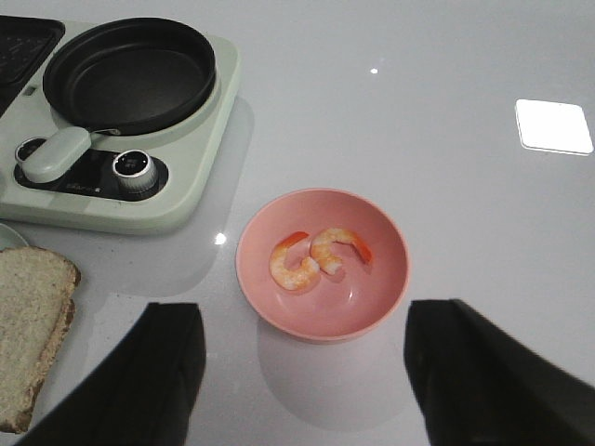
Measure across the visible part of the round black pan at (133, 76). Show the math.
True size ≈ 16.6 cm
Opposite edges: (44, 76), (215, 76)
Size in the image = 215 - 44 = 171 px
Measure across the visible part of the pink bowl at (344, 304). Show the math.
True size ≈ 13.1 cm
Opposite edges: (246, 226), (398, 302)
Size in the image = √((398 - 246)² + (302 - 226)²) = 170 px
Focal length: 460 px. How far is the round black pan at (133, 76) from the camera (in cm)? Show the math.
Depth = focal length · true size / size in the image = 460 · 16.6 / 171 = 44.7 cm
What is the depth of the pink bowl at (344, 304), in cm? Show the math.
Depth = focal length · true size / size in the image = 460 · 13.1 / 170 = 35.4 cm
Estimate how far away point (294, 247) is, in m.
0.408
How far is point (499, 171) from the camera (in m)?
0.482
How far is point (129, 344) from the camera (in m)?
0.092
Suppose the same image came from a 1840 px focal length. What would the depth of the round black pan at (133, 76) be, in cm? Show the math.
Depth = focal length · true size / size in the image = 1840 · 16.6 / 171 = 178.6 cm
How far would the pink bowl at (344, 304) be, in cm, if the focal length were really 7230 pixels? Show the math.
Depth = focal length · true size / size in the image = 7230 · 13.1 / 170 = 557.1 cm
